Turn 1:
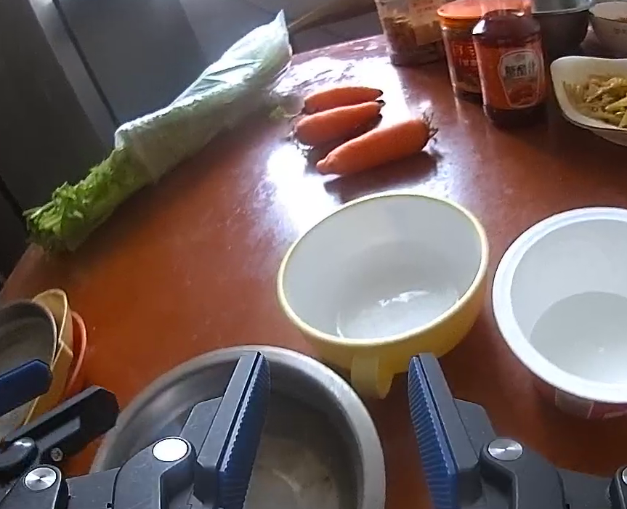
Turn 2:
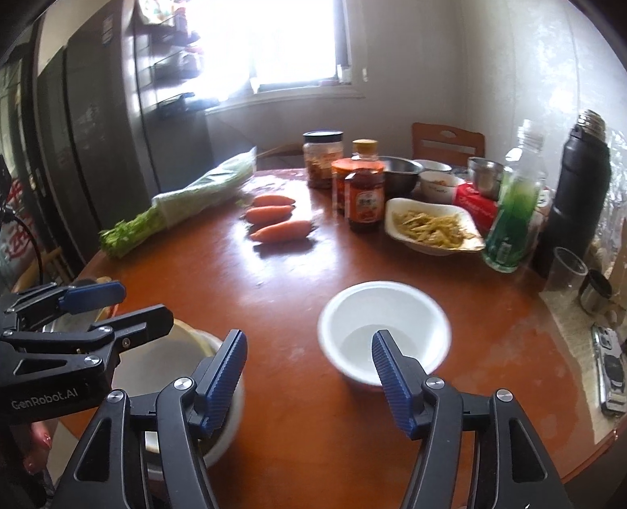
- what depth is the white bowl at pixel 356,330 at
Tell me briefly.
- It's roughly 24.4cm from the lens.
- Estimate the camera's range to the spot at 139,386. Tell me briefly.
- Roughly 15.8cm.
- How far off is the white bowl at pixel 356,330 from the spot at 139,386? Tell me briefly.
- Straight line: 22.1cm.
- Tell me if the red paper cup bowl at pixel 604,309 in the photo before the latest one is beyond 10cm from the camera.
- Yes.
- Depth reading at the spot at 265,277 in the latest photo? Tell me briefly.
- 33.7cm.
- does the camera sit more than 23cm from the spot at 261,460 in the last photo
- No.
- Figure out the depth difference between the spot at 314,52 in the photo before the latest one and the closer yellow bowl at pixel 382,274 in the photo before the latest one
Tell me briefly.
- My estimate is 46.2cm.
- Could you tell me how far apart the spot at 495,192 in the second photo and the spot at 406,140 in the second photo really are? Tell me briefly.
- About 109.5cm.
